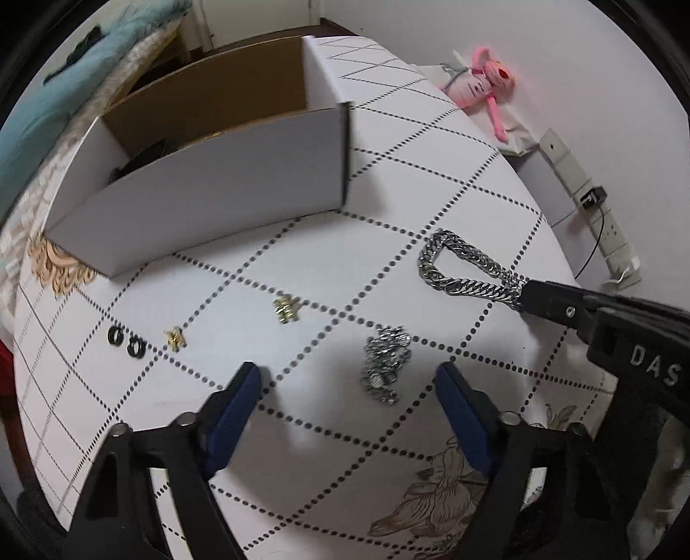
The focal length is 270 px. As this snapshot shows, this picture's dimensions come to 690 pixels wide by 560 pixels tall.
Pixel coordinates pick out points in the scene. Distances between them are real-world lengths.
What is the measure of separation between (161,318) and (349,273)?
0.114m

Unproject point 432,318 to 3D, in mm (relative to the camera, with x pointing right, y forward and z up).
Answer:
(44, 131, -14)

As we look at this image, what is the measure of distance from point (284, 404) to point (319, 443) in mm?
25

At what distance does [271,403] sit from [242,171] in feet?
0.356

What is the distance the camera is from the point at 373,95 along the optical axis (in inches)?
7.62

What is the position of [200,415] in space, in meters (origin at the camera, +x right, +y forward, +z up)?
(-0.048, 0.070, -0.040)

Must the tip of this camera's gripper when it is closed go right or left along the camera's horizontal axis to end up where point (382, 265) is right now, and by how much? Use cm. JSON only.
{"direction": "right", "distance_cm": 1.9}

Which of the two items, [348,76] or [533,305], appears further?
[348,76]

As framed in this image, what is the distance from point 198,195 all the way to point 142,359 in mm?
101

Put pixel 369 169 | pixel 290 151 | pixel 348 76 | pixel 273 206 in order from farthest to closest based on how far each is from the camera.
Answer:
pixel 348 76, pixel 369 169, pixel 273 206, pixel 290 151

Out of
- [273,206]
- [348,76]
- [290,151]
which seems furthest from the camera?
[348,76]

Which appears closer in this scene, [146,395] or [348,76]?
[146,395]

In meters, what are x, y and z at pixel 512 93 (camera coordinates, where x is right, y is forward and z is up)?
(0.466, 0.470, 0.557)

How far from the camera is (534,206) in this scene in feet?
0.515

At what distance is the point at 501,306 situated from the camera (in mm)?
134

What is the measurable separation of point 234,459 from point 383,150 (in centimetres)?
21.2

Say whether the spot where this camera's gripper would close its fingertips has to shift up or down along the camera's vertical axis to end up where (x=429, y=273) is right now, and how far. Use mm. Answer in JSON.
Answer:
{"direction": "up", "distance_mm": 45}

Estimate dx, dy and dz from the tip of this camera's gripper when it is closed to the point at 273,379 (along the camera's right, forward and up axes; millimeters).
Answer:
(-35, -10, -7)

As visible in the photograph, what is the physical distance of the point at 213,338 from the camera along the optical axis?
12.5cm

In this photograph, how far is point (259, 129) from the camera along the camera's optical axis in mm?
83

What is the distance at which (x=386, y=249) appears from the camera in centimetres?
14.3

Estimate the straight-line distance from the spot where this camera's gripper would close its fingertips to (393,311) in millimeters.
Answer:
35

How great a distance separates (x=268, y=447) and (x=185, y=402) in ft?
0.166

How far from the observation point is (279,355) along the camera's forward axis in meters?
0.124

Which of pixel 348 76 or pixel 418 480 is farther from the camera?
pixel 348 76

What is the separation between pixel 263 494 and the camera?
0.100 metres

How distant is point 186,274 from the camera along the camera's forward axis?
0.135m
